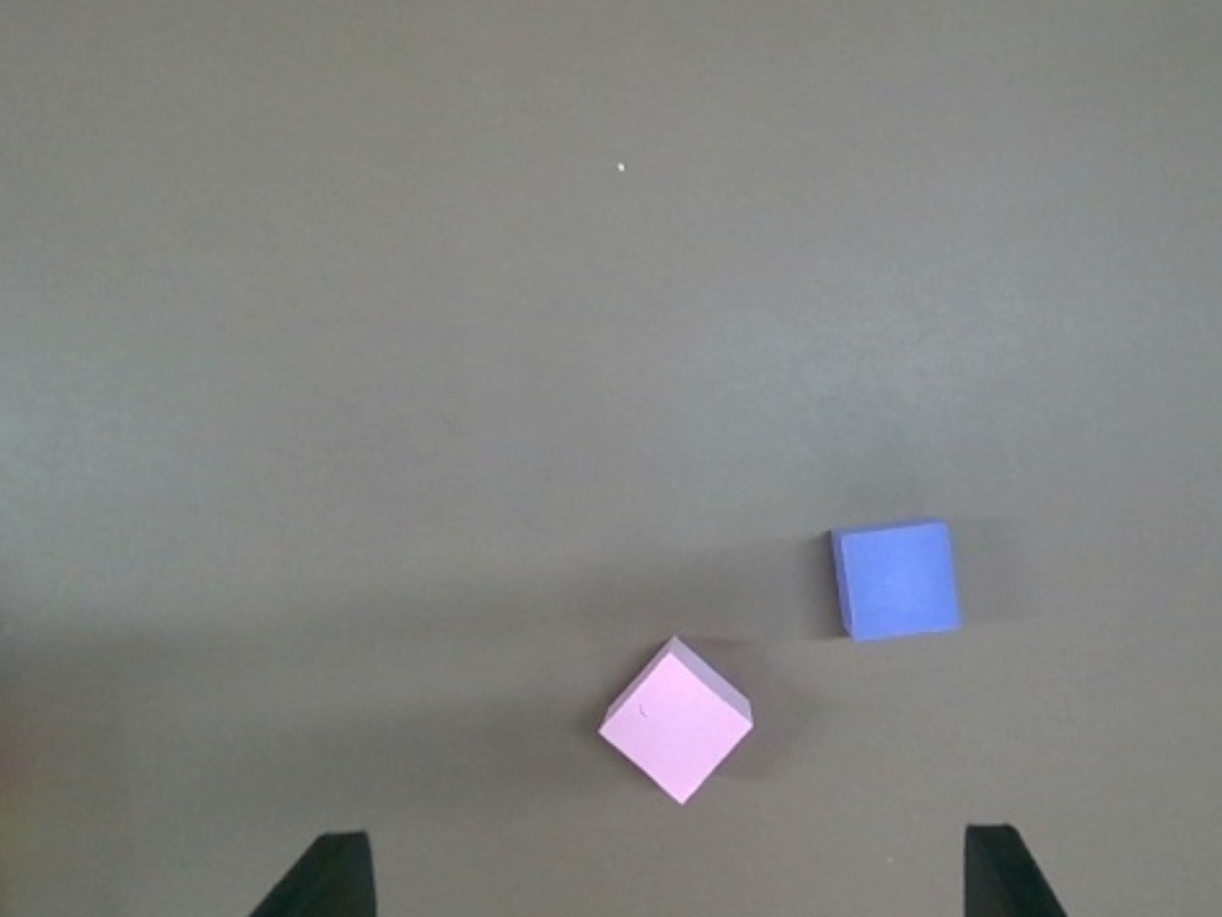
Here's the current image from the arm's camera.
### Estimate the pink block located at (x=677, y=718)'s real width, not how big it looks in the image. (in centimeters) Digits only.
6.6

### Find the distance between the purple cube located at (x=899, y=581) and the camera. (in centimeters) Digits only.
54.7

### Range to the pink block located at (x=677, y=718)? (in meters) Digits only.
0.551

